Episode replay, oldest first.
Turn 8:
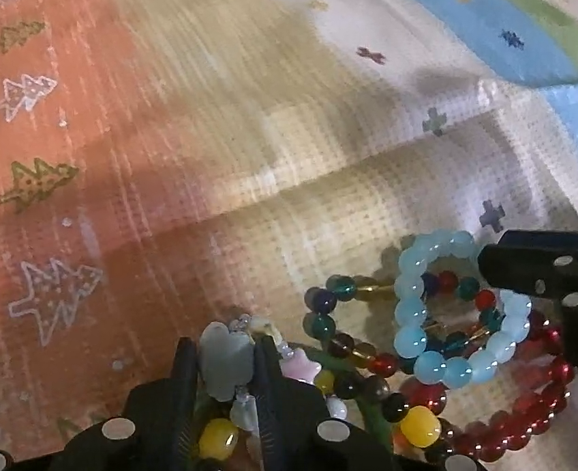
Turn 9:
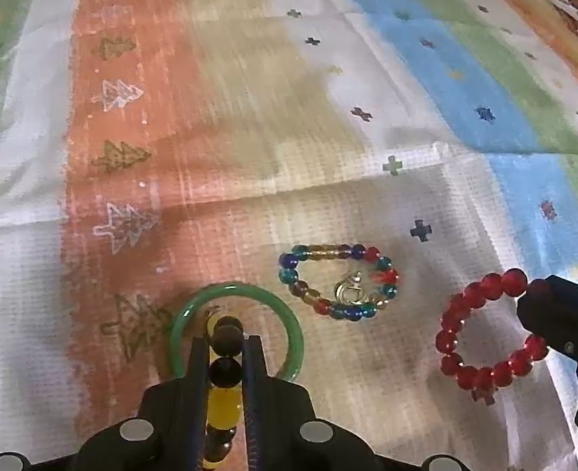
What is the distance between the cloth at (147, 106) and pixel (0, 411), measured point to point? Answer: Looks like 0.245 m.
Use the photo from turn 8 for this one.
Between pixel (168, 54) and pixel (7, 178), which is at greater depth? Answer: Pixel (168, 54), I'd say.
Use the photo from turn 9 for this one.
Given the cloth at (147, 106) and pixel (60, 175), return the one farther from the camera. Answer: The cloth at (147, 106) is more distant.
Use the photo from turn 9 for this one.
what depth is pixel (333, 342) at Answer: Looks like 0.233 m.
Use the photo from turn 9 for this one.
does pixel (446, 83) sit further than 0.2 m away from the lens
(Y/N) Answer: Y.
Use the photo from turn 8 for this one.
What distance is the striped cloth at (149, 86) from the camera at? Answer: The depth is 0.202 m.
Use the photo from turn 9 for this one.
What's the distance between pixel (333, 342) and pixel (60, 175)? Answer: My estimate is 0.213 m.
